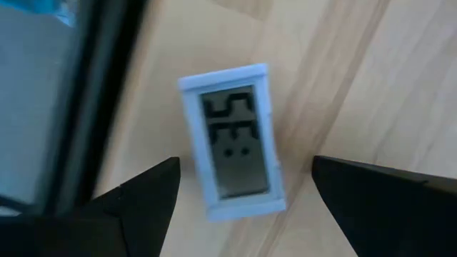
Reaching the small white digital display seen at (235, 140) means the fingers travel 0.7cm left, 1.7cm up and 0.9cm back.
